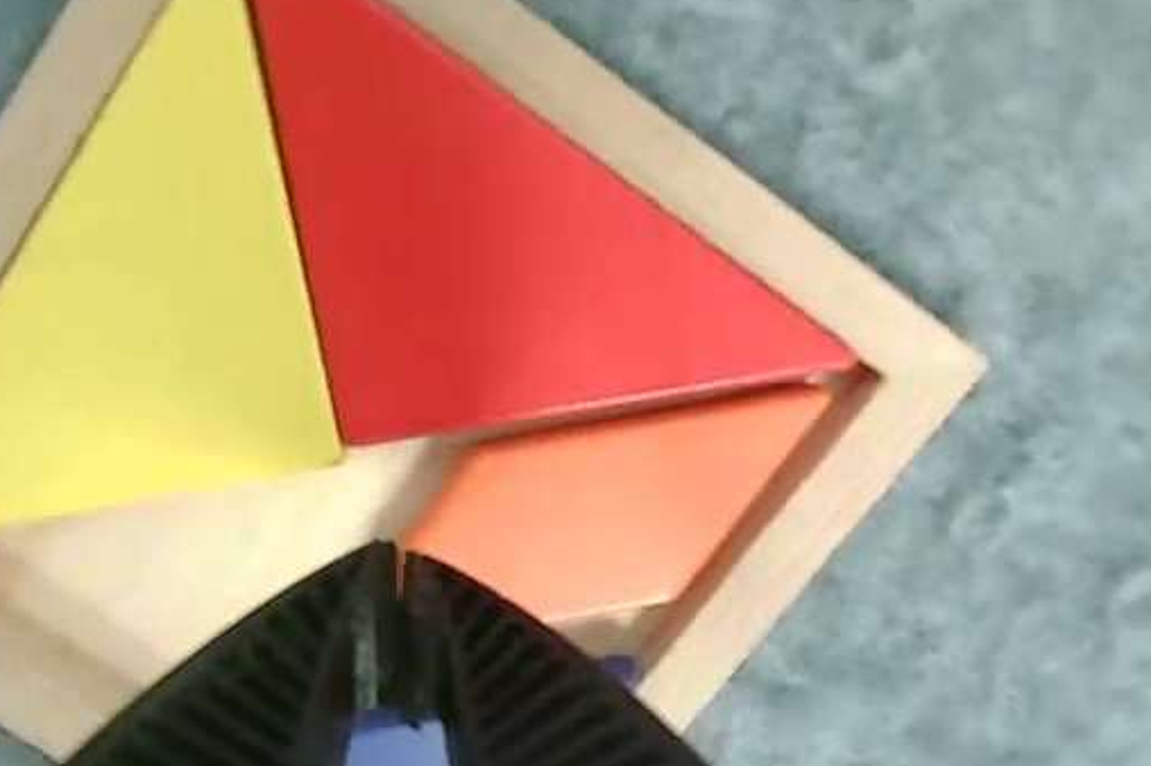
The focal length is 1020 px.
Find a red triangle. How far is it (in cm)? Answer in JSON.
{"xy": [495, 279], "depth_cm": 13.5}
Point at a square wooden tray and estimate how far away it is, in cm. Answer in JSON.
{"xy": [46, 622], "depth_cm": 14.9}
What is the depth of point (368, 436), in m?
0.139
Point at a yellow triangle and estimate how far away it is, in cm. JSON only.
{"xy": [137, 361], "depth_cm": 13.7}
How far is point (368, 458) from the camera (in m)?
0.144
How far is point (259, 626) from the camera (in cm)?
10.3
